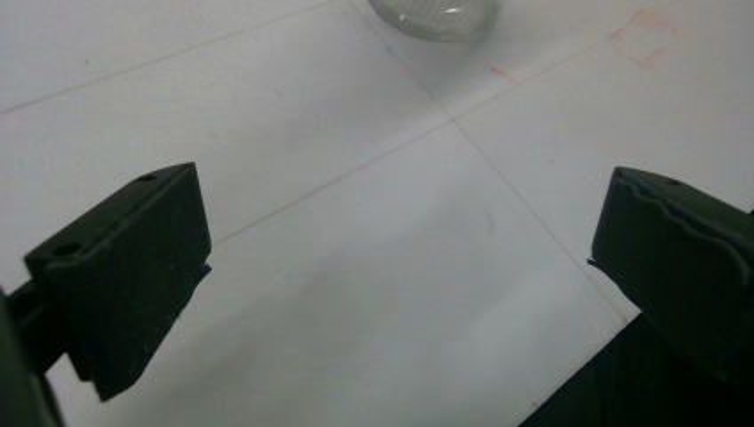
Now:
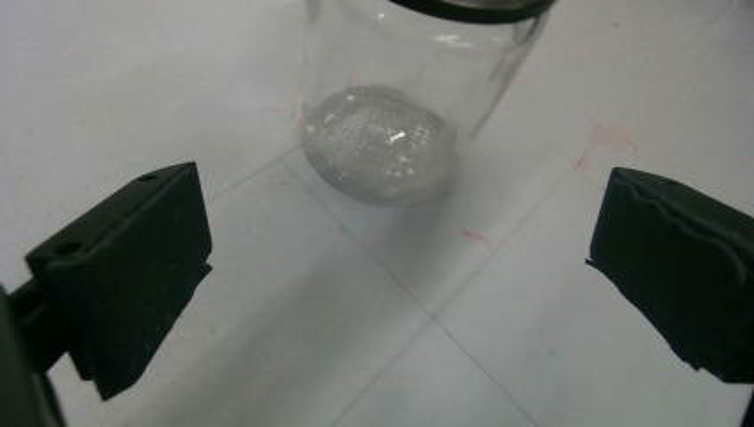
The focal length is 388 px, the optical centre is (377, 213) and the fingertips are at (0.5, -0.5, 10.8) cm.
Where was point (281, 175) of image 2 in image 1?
[344, 7]
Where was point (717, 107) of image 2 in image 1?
out of view
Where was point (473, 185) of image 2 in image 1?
[507, 36]
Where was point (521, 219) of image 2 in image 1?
[546, 68]
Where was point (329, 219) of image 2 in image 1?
[379, 42]
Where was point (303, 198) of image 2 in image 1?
[359, 25]
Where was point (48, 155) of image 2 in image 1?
out of view
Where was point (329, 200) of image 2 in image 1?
[381, 29]
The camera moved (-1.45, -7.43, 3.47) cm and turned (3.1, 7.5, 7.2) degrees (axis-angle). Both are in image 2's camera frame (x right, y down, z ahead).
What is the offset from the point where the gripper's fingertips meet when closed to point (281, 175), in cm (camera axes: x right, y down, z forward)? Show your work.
Match in image 1: (344, 7)
Lens distortion: small
With the camera's turn undone = (344, 7) rotated by (-3.1, -7.5, -7.2) degrees = (269, 37)
Parallax in y = 37 - 175 = -138 px
Pixels from centre = 37 - 213 = -176 px
Depth = (focal length × move down - pixels from centre × move ahead) / parallax = (388 × (-7.43) - (-176) × 3.47) / (-138) = (-2882.84 - (-610.72)) / (-138) = -2272.12 / (-138) = 16.5 cm
Right of the camera = (x - centre x) × depth / focal length = (281 - 377) × 16.5 / 388 = -4.1 cm
Down from the camera = (y - centre y) × depth / focal length = (175 - 213) × 16.5 / 388 = -1.6 cm
From the fingertips = (right, down, depth) - fingertips = (-4.1, -1.6, 16.5) - (0.5, -0.5, 10.8) = (-4.6, -1.1, 5.7) cm
Is that point where the fingertips would close? no
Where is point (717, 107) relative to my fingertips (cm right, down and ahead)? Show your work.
Match in image 1: out of view, so can't triangulate
Depth by eye ≈ 24.4 cm
Right of the camera ≈ 21.7 cm
Down from the camera ≈ -6.8 cm
From the fingertips = (right, down, depth) - fingertips = (21.7, -6.8, 24.4) - (0.5, -0.5, 10.8) = (21.2, -6.3, 13.6) cm
Is that point where the fingertips would close? no
